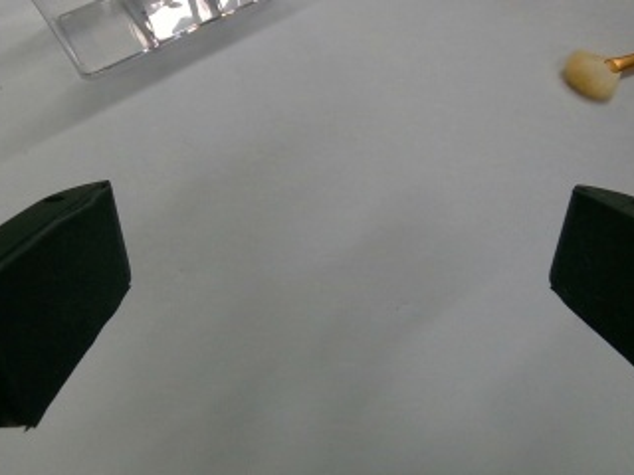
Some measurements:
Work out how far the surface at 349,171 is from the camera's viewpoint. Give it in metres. 0.20m
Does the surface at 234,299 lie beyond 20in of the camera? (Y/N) N
